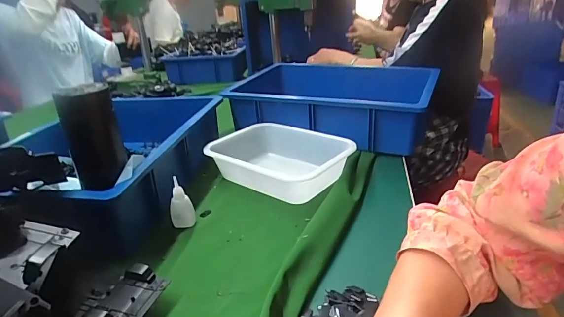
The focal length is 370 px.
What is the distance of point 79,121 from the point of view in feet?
1.444

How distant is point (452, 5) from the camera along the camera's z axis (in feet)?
3.311

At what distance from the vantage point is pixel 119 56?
164.9cm

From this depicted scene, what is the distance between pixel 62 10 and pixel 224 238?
1.653 meters

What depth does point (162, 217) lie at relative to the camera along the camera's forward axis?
21.82 inches

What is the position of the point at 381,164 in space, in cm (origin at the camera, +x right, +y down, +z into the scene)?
(19.2, 1.1, 71.1)

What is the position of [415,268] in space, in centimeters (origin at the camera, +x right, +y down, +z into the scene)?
(11.3, 9.3, 31.3)

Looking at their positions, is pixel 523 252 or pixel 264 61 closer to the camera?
pixel 523 252

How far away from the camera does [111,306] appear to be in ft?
1.330

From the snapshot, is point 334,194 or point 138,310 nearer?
point 138,310

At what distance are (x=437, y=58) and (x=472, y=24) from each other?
0.536 ft

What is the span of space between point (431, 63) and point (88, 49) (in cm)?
153.0

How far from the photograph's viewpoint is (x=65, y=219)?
18.09 inches

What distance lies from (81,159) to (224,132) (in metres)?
0.477

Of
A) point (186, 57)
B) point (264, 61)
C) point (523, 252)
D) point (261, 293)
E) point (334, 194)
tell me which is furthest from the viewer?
point (264, 61)

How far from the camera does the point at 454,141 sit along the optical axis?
113.5 centimetres

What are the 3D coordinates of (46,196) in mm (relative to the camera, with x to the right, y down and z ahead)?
(-288, 46, 453)

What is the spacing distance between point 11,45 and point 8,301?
5.295ft

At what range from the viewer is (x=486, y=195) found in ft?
1.039

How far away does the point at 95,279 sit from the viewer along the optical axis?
0.467 meters

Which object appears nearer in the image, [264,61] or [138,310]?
[138,310]

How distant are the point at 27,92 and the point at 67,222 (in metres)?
1.475

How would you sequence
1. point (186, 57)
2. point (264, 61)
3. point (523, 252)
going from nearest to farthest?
point (523, 252) → point (186, 57) → point (264, 61)
